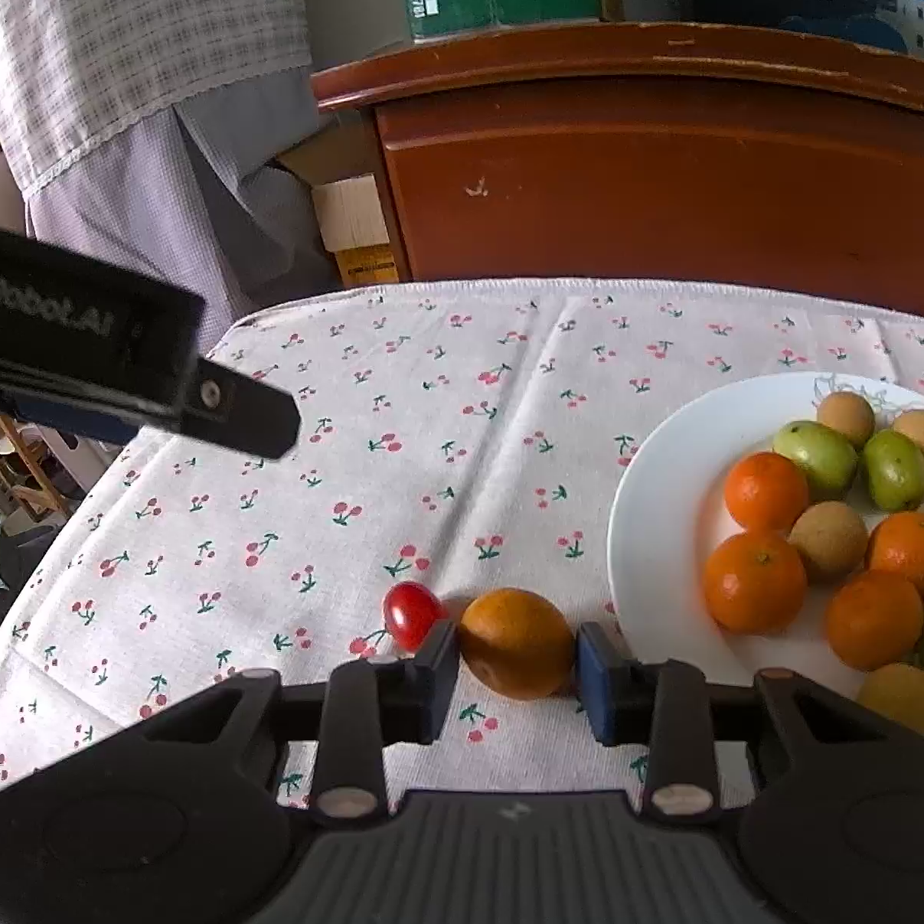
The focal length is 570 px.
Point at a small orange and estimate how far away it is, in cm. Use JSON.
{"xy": [752, 579], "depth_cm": 15.5}
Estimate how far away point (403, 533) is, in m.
0.222
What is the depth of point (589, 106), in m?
0.256
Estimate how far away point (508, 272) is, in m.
0.352
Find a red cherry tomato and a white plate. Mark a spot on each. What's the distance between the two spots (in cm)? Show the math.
Red cherry tomato: at (408, 606), depth: about 18.1 cm
White plate: at (667, 516), depth: about 19.5 cm
Difference across the image: about 9.3 cm
Depth difference = 19.5 - 18.1 = 1.4 cm
Total distance = sqrt(difference across the image^2 + depth difference^2) = sqrt(9.3^2 + 1.4^2) = 9.4 cm
